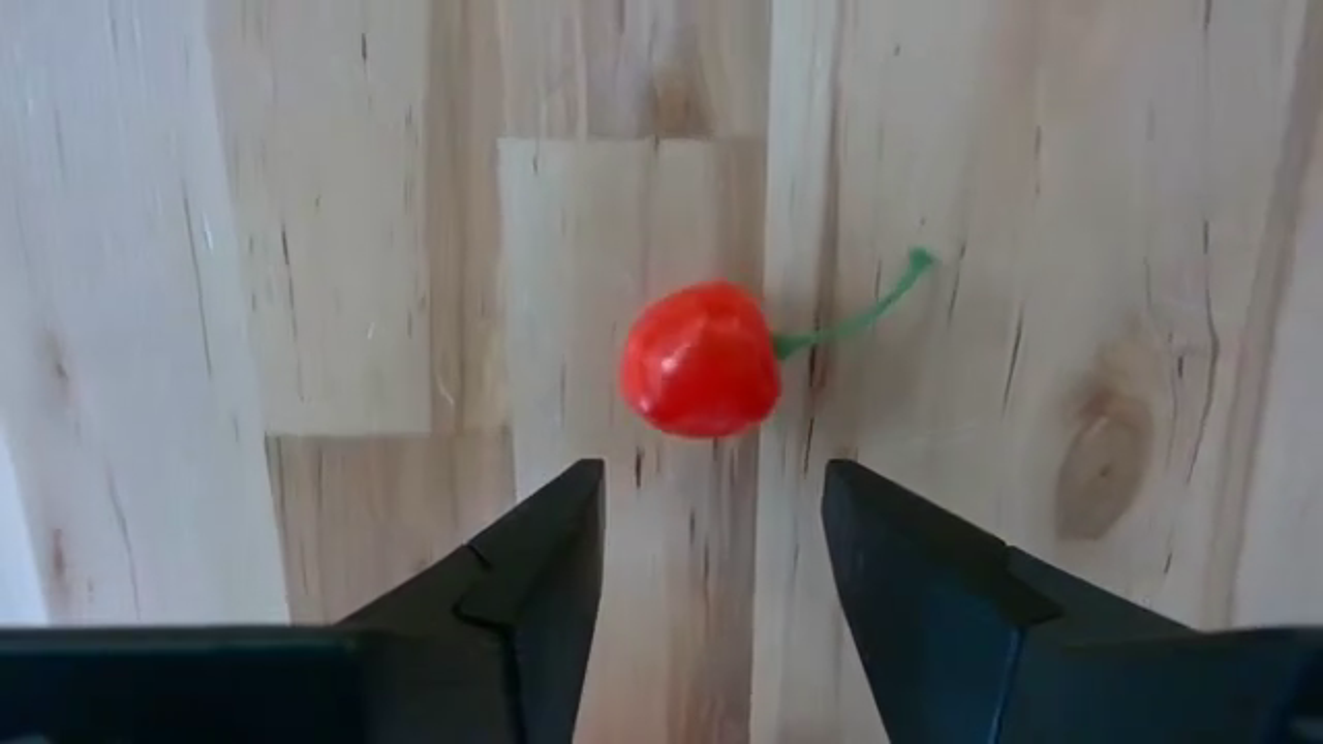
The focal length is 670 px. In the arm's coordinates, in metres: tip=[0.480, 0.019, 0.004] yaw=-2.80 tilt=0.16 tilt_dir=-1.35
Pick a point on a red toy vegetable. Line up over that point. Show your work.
Red toy vegetable: at (699, 379)
Going straight down, the gripper lands at: (723, 475)
Offset right in the picture ~ -0.006 m
Offset up in the picture ~ 0.020 m
Picture right, in the arm's axes = (cos(yaw), sin(yaw)) = (cos(-2.80), sin(-2.80)) = (-0.942, -0.335)
Picture up, in the arm's axes = (-sin(yaw), cos(yaw)) = (0.335, -0.942)
Move = offset right * picture right + offset up * picture up = -0.006 * (-0.942, -0.335) + 0.020 * (0.335, -0.942) = (0.012, -0.017) m
Goal = tip + move = (0.480, 0.019) + (0.012, -0.017) = (0.492, 0.002) m
Distance to move = sqrt(0.012**2 + (-0.017)**2) = 0.021 m
Lined up already (within 0.02 m)? 0.021 >= 0.02, so no
